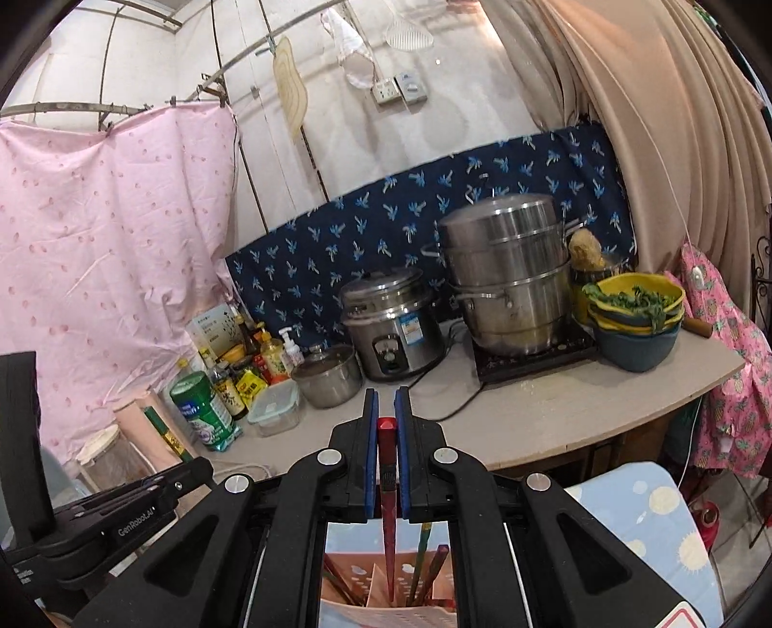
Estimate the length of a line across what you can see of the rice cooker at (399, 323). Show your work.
Actual size ≈ 22.2 cm
Edge pixels: (349, 336), (433, 315)
Size in pixels = √((433 - 349)² + (336 - 315)²) = 87 px
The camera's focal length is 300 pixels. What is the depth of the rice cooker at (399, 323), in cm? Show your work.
Distance from the camera = focal length × actual size / size in pixels = 300 × 22.2 / 87 = 76.6 cm
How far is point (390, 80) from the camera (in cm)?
78.1
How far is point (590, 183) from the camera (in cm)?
66.5
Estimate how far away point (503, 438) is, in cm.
46.8
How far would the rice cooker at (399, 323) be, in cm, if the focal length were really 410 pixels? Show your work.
Distance from the camera = focal length × actual size / size in pixels = 410 × 22.2 / 87 = 104.6 cm
